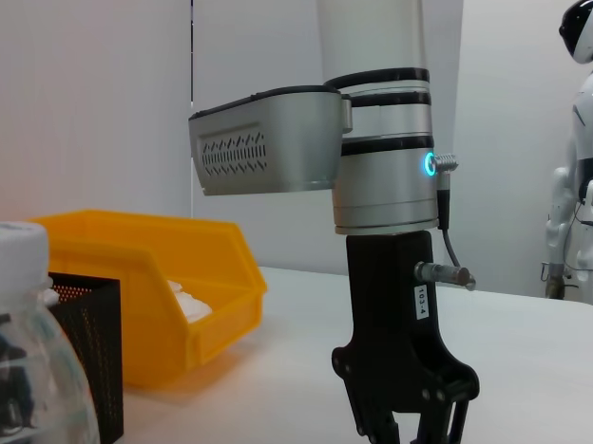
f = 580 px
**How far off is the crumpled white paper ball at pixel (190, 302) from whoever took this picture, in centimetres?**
52 centimetres

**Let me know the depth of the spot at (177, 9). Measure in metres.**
0.85 metres

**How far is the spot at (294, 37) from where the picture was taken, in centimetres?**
84 centimetres

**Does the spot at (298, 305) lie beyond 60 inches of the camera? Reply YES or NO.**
NO

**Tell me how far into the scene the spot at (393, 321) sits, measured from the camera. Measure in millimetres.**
277 millimetres

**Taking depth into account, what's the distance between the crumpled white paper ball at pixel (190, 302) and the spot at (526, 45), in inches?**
85 inches

